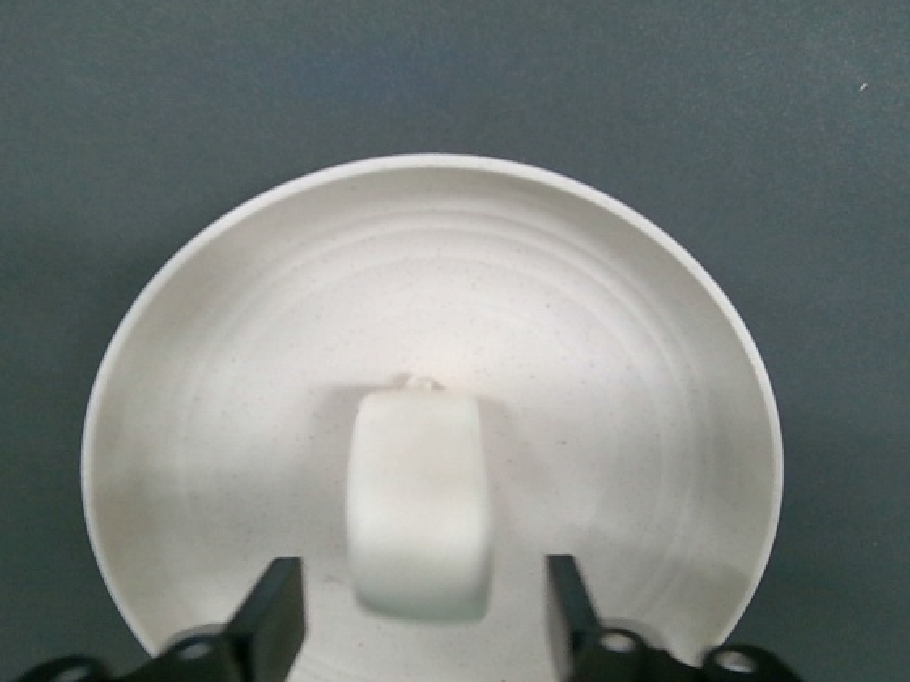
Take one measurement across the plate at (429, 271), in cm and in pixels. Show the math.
Physical size ≈ 19.1 cm
Edges: (117, 604), (730, 306)
Apparent size = √((730 − 117)² + (604 − 306)²) = 682 px
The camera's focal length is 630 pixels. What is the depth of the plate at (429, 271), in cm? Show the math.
Depth = focal length × physical size / apparent size = 630 × 19.1 / 682 = 17.6 cm
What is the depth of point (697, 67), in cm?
17.0
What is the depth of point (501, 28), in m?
0.17
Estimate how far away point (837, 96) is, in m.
0.17
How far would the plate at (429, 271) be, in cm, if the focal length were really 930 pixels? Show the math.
Depth = focal length × physical size / apparent size = 930 × 19.1 / 682 = 26.0 cm
